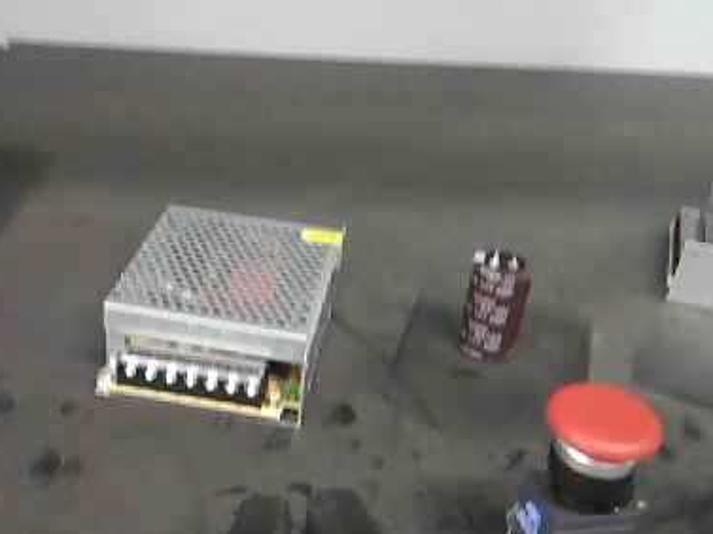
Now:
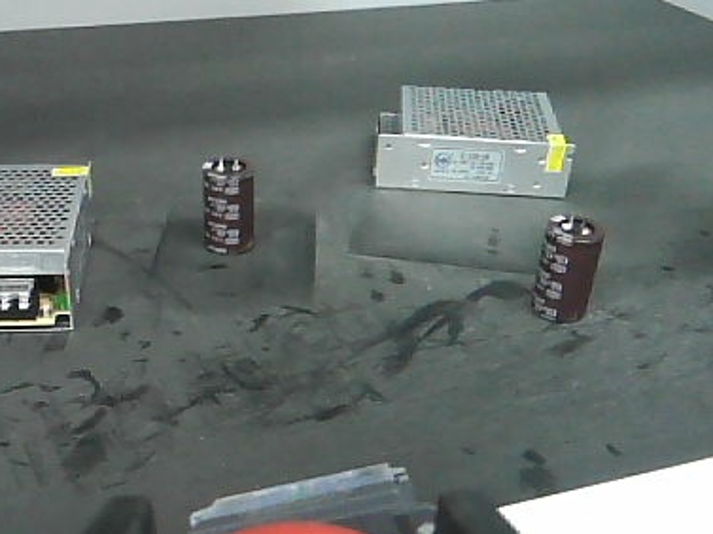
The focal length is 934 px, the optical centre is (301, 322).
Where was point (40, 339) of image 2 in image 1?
[262, 432]
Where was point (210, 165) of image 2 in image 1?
[483, 257]
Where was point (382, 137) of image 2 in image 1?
[689, 243]
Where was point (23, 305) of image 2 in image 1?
[251, 392]
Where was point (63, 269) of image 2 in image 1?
[301, 359]
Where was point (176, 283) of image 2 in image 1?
[421, 387]
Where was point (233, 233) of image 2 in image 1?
[495, 339]
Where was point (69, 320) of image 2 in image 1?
[296, 415]
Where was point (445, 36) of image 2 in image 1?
out of view
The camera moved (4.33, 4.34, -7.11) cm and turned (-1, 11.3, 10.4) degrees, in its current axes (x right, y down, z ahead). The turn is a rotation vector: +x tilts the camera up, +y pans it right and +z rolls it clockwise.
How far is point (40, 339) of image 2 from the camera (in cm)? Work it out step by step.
Same point in image 1: (262, 432)
Lens distortion: small
With the camera's turn undone = (262, 432) rotated by (1, -11.3, -10.4) degrees = (95, 441)
Shift in y = 441 - 339 = 102 px
Pixels from centre = 441 - 322 = 119 px
Depth = (focal length × move down - pixels from centre × move ahead) / shift = (934 × 4.34 - 119 × (-7.11)) / 102 = (4053.56 - (-846.09)) / 102 = 4899.65 / 102 = 48.0 cm
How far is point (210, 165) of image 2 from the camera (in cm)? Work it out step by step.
Same point in image 1: (483, 257)
Lens distortion: small
With the camera's turn undone = (483, 257) rotated by (1, -11.3, -10.4) degrees = (282, 227)
Shift in x = 282 - 210 = 72 px
Pixels from centre = 282 - 301 = -19 px
Depth = (focal length × move right - pixels from centre × move ahead) / shift = (934 × 4.33 - (-19) × (-7.11)) / 72 = (4044.22 - 135.09) / 72 = 3909.13 / 72 = 54.3 cm
